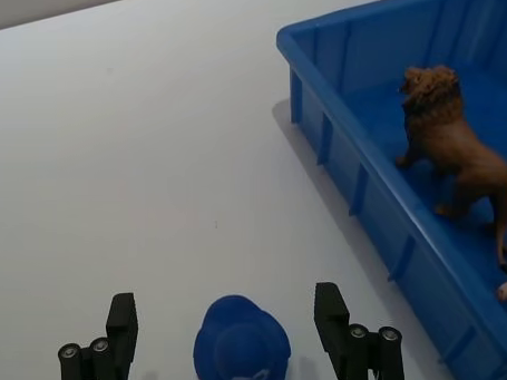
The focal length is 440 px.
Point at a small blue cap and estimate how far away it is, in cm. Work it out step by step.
Location: (242, 343)
Edges: (194, 343), (289, 343)
Apparent span = 289 - 194 = 95 px
True span ≈ 4.4 cm
Depth = focal length × true span / apparent span = 440 × 4.4 / 95 = 20.4 cm
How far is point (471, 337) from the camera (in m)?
0.18
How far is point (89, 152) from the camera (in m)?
0.33
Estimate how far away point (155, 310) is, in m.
0.24
